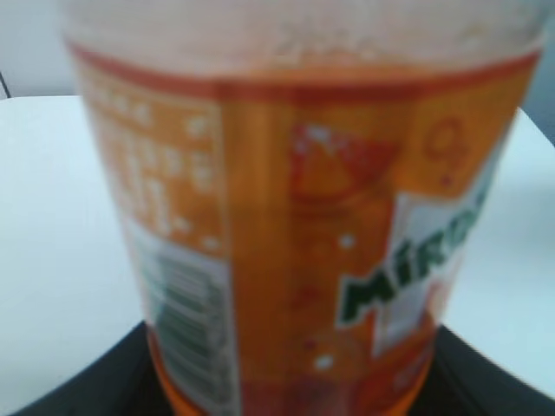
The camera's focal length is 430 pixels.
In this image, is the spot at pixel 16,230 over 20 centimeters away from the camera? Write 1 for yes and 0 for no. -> 1
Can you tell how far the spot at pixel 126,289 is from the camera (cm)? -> About 25.7 centimeters
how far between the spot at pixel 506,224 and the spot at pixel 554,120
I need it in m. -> About 0.322 meters
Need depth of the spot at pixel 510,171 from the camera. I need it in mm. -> About 326 millimeters
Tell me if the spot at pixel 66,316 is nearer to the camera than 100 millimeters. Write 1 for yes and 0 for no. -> 0
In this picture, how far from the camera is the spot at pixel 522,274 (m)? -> About 0.241 meters
